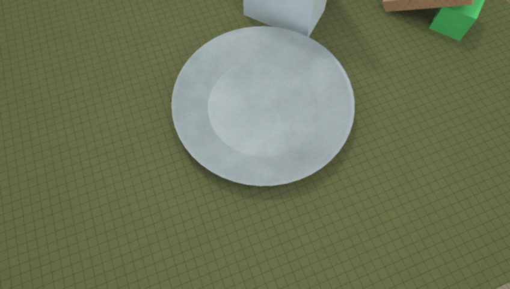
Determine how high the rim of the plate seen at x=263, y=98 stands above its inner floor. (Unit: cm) ~1.9 cm
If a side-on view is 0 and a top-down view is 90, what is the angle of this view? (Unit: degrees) ~67°
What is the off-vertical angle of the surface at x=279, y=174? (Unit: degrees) ~66°
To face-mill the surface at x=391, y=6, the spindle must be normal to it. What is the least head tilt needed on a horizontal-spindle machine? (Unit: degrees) ~0°
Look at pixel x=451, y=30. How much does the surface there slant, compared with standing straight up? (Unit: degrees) ~0°
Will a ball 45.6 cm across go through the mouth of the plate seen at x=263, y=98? no
